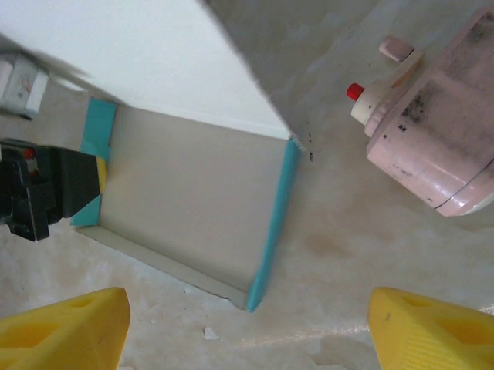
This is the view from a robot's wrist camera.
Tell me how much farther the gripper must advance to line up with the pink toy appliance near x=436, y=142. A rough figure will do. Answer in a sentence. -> To be level with the pink toy appliance near x=436, y=142, the gripper must still advance 3 inches.
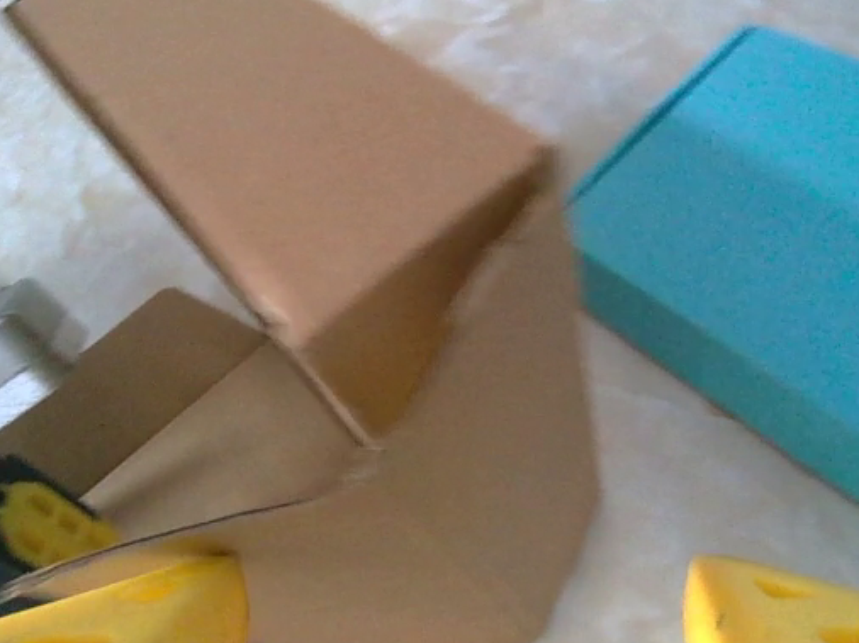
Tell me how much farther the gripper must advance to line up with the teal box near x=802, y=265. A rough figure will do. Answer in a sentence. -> To be level with the teal box near x=802, y=265, the gripper must still advance 5 inches.
